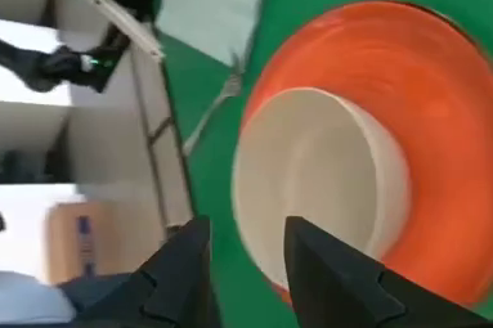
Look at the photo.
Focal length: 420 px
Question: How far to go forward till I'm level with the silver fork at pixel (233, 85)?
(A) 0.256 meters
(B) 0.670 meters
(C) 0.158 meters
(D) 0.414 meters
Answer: (D) 0.414 meters

